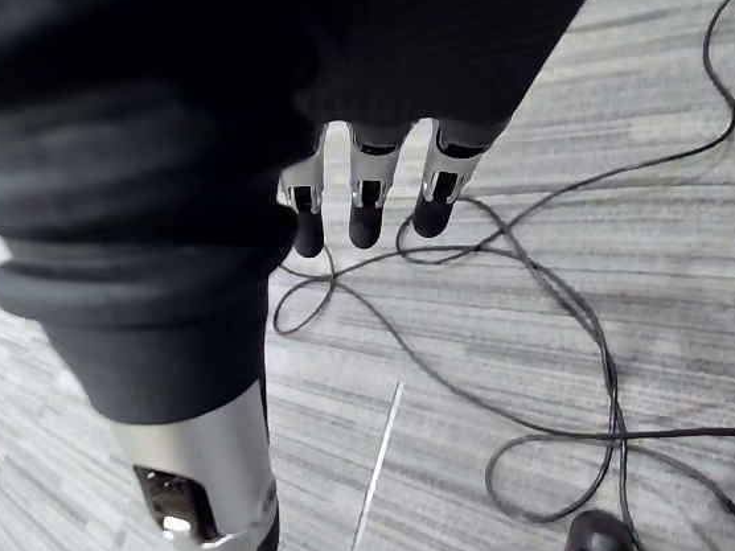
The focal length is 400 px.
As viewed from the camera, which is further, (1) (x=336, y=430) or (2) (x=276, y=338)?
(2) (x=276, y=338)

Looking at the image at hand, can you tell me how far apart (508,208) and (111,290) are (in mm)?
630

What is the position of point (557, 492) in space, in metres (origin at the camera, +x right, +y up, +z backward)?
(0.221, -0.253, -0.459)

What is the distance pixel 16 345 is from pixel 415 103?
4.684ft

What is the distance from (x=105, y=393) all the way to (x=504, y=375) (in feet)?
1.78

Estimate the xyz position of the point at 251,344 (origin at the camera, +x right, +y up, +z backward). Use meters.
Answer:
(-0.019, -0.011, -0.065)

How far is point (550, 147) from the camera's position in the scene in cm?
62.7

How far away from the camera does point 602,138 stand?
0.60m

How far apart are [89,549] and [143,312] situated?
1.03 m

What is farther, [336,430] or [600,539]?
[336,430]

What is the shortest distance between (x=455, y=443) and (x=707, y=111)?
0.54m

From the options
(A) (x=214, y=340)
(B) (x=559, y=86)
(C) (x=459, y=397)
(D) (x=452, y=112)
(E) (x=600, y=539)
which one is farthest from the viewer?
(B) (x=559, y=86)

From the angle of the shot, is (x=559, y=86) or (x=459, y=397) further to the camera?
(x=559, y=86)

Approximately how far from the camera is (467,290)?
60.2 centimetres

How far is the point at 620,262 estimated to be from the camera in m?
0.53

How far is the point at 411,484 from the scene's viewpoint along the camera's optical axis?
0.53 meters

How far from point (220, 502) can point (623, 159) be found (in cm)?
65.7

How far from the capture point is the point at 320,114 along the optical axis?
7.3cm

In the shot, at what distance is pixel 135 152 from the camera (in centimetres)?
4.6

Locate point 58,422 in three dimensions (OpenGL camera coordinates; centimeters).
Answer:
(-73.5, -34.9, -90.1)

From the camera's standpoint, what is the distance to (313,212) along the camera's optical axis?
175 mm

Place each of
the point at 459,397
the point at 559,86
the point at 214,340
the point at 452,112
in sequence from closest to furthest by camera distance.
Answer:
the point at 214,340 < the point at 452,112 < the point at 459,397 < the point at 559,86

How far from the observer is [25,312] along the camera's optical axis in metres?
0.05
